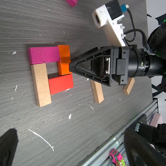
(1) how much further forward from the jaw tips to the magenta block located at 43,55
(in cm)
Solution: Approx. 13.9 cm
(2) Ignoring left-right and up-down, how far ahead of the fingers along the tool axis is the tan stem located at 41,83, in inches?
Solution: Approx. 4.4 in
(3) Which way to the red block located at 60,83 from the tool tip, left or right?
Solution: Left
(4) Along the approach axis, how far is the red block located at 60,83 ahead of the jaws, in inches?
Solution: Approx. 5.3 in
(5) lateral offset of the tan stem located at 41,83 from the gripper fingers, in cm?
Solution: 4.9 cm to the left
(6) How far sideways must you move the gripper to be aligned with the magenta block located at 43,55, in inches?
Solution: 1.8 in to the left
